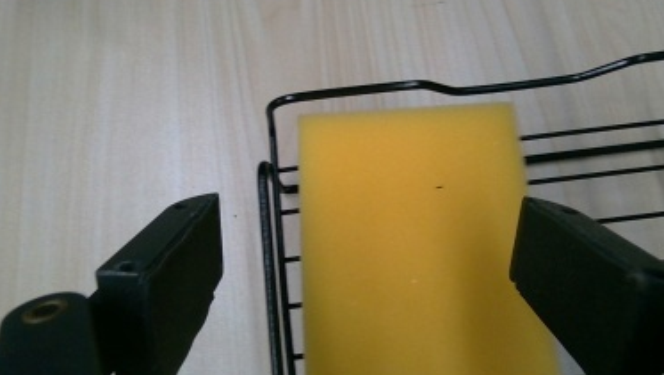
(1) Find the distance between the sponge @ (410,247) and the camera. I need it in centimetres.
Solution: 11.5
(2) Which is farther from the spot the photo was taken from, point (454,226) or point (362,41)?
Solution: point (362,41)
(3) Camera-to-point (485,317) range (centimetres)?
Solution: 11.0
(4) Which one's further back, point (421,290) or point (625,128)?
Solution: point (625,128)
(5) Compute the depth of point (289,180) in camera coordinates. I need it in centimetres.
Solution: 18.9
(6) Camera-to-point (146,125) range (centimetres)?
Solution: 20.0
